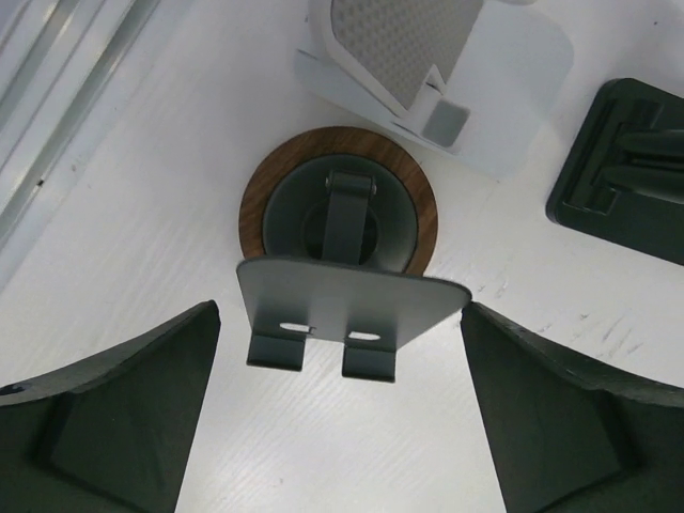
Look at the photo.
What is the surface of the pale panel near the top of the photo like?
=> It is covered in a regular grid of small raised bumps.
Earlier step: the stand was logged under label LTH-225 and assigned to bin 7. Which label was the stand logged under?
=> LTH-225
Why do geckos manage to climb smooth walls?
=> Their toe pads have countless tiny hairs that cling to surfaces.
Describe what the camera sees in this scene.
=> The camera looks down at a white work surface holding a few small stand-like objects, with a dark one on a round, wood-rimmed base in the middle. A pale stand is at the top and a dark object with a flat base is at the right, while a metal rail runs across the upper left corner. Two dark gripper fingers reach in from the lower corners.
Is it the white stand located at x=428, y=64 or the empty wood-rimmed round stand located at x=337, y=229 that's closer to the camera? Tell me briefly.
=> The white stand is nearer the lens.
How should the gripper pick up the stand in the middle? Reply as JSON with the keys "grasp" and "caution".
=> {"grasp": "close gently on opposite sides of the round base", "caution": "avoid pulling on the tilting plate, as its hinge may move"}
